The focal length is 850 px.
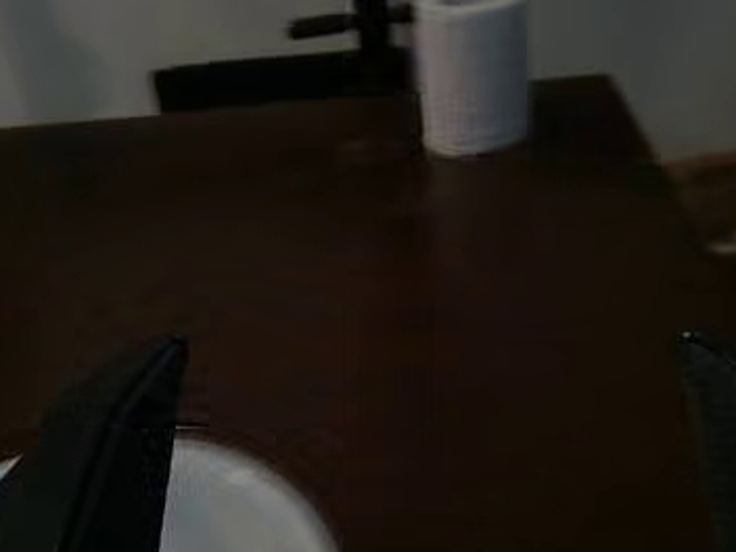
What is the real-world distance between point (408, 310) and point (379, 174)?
0.151 metres

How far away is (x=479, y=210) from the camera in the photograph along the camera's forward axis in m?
0.454

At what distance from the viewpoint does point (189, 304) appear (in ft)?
1.329

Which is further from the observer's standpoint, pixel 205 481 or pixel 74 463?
pixel 205 481

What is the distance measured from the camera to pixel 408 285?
0.398 metres

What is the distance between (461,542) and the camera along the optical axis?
10.35 inches

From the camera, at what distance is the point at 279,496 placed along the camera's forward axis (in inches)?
9.20

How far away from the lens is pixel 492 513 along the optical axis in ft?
0.891

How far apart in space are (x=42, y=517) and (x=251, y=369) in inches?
11.16

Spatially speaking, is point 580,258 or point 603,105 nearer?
point 580,258

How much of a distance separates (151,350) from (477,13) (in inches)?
16.59

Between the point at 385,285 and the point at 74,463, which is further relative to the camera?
the point at 385,285

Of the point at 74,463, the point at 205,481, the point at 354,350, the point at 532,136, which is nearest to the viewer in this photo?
the point at 74,463

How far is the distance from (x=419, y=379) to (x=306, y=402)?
45 millimetres

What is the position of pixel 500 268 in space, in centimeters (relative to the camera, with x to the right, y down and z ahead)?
(6.2, -0.4, 40.1)

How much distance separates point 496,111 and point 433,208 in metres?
0.087

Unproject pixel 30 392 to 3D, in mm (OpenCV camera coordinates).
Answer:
(-143, 49, 357)

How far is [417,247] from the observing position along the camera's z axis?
42.7cm

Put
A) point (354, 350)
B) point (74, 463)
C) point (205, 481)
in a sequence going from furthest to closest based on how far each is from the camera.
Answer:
point (354, 350)
point (205, 481)
point (74, 463)

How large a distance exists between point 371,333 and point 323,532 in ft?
0.368

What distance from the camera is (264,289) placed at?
40.9cm

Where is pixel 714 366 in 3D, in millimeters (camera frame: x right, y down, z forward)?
(40, 11, 101)

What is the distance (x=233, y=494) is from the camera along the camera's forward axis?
238mm
